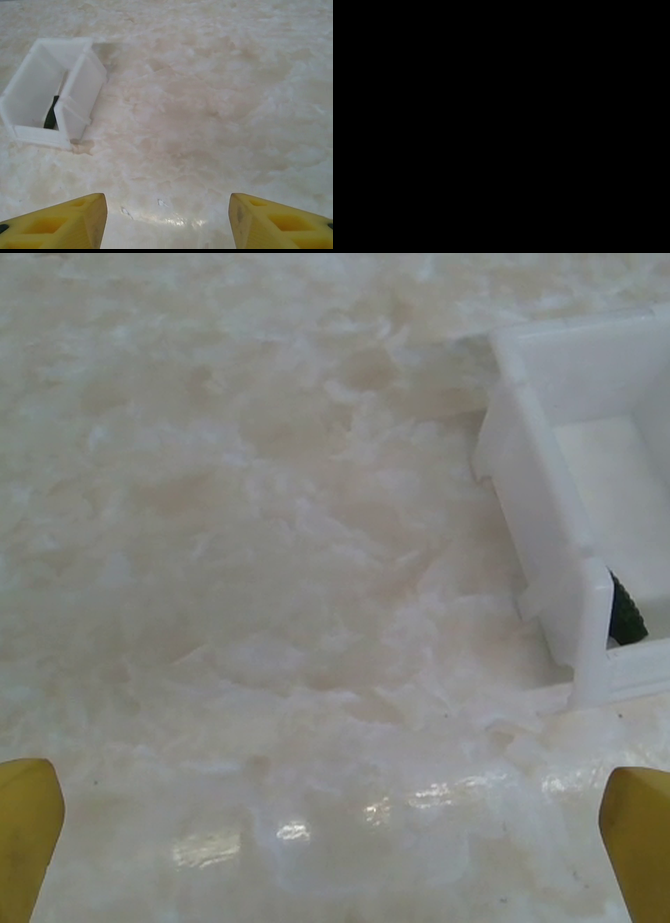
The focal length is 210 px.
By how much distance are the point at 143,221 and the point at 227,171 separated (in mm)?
131

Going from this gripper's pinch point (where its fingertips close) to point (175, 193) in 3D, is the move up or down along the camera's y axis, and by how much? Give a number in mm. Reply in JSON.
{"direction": "down", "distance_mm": 55}

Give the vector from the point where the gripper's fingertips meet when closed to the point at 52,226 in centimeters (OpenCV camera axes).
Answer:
(-4.1, 0.0, -2.2)

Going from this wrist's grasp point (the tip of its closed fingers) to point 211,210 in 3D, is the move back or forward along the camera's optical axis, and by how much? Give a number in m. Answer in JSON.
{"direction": "forward", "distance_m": 0.166}

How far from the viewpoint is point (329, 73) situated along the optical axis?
1.017ft

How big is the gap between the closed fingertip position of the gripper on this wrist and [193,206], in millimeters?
189

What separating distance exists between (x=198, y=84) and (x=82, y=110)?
7.74 inches

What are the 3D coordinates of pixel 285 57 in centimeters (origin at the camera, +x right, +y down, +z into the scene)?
(19.8, -11.6, 33.8)

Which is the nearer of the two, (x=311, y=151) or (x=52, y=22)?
(x=311, y=151)

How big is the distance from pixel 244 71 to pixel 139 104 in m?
0.18

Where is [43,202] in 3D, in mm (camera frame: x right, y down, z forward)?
(-188, 116, 309)

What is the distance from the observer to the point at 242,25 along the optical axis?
388 millimetres

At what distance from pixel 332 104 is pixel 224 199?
0.681ft

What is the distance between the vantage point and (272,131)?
0.945 feet

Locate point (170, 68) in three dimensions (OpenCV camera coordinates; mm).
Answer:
(8, -108, 376)

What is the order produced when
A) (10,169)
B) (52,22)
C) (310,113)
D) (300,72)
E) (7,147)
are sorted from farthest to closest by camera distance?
(52,22) → (7,147) → (10,169) → (300,72) → (310,113)

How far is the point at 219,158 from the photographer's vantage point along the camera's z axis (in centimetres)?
28.7

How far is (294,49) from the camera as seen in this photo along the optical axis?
0.34 m

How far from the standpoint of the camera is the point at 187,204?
0.881 ft

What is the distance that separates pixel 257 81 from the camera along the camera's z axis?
1.078 ft

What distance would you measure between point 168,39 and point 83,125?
0.24m

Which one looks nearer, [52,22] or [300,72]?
[300,72]

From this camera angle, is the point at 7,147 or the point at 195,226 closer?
the point at 195,226

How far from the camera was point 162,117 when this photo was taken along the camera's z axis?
334mm

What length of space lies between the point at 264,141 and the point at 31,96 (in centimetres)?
38.9

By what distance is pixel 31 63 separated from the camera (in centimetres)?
35.0

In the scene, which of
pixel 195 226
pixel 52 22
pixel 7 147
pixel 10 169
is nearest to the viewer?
pixel 195 226
